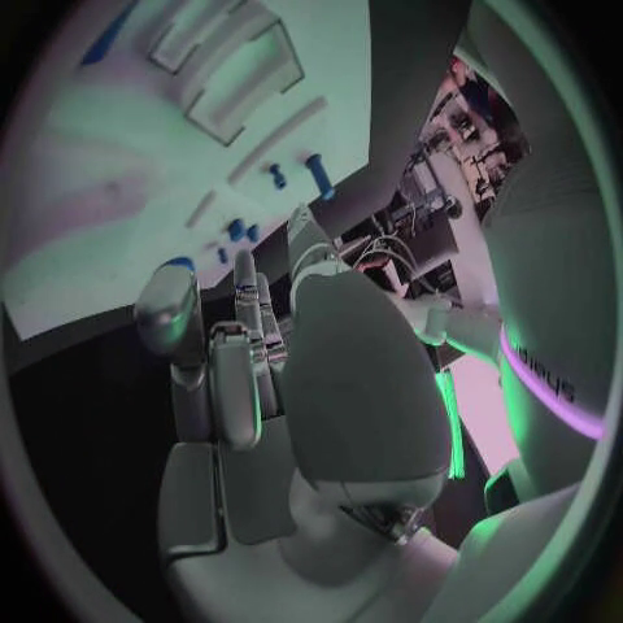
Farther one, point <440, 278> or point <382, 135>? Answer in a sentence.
Point <440, 278> is further away.
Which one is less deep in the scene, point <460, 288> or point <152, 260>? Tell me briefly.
Point <152, 260>, I think.
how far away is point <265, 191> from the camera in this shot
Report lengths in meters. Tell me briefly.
0.191 metres.
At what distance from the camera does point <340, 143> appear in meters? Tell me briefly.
Roughly 0.175 metres from the viewpoint.
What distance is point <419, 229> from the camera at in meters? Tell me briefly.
1.182 metres from the camera.
